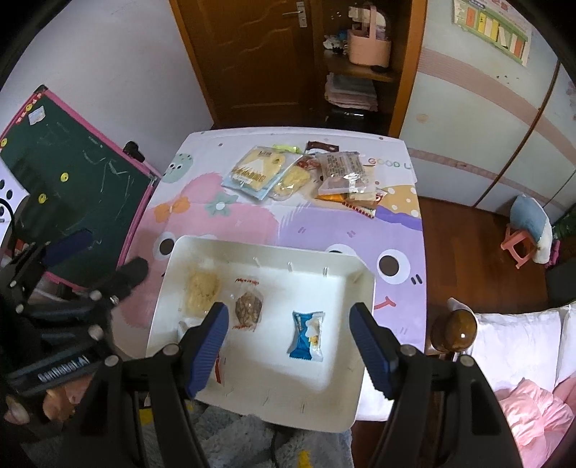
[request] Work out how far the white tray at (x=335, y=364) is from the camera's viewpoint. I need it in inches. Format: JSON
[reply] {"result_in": 12.4}
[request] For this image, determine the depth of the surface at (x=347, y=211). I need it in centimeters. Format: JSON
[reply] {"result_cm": 42.7}
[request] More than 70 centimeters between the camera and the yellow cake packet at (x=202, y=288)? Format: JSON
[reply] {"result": false}
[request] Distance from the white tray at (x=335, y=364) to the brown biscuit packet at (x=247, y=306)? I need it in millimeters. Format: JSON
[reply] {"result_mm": 172}
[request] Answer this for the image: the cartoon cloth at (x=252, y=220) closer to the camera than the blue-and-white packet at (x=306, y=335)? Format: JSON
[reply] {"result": false}
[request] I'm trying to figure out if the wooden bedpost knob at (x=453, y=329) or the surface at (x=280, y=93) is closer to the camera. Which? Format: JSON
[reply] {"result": "wooden bedpost knob at (x=453, y=329)"}
